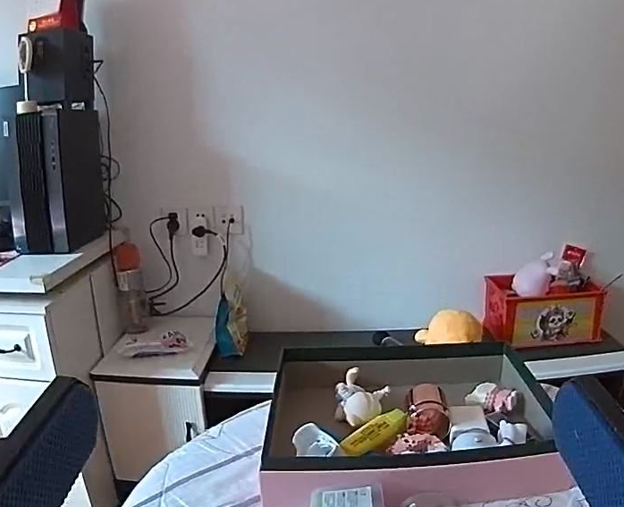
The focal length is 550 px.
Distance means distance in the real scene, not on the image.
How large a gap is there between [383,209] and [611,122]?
796 mm

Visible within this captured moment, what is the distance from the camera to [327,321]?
1683 mm

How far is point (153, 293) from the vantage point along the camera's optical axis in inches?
65.06

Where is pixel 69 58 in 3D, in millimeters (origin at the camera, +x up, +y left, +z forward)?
(507, 647, 1295)

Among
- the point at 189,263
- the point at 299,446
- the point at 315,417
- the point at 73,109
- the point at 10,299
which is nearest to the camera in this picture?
the point at 299,446

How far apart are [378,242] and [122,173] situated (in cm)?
80.1

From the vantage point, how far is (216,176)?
159.6 cm

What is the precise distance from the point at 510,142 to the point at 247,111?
788 millimetres

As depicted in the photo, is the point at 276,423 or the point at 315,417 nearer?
the point at 276,423

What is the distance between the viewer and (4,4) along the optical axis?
1.50 m

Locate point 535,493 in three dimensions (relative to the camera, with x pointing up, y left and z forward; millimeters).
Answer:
(-220, -201, 438)

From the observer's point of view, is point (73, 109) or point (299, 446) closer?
point (299, 446)

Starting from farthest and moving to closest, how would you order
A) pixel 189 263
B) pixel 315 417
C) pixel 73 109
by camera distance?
pixel 189 263 > pixel 73 109 > pixel 315 417

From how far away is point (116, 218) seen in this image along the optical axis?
1.63 meters

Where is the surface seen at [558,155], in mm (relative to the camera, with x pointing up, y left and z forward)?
(296, -760, 1562)

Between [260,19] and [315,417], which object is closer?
[315,417]

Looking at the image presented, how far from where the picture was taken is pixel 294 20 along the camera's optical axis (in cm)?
150.0

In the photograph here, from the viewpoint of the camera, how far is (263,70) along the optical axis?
1.53 m

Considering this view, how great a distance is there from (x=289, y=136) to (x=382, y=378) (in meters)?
1.04

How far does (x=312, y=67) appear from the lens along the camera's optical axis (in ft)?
5.01

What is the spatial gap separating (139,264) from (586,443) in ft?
5.11

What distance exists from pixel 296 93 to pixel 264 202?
0.33 metres

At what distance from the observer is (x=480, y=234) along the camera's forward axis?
1617 millimetres
